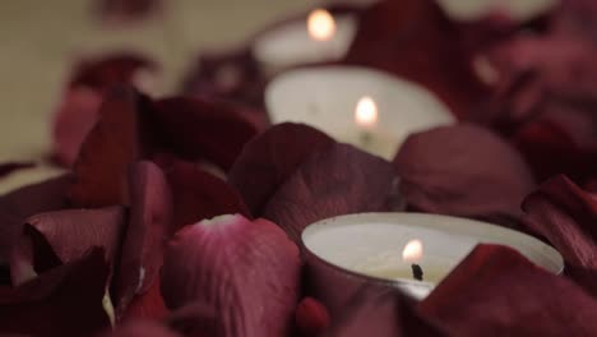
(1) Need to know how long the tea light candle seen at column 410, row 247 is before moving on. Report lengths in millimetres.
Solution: About 37 millimetres.
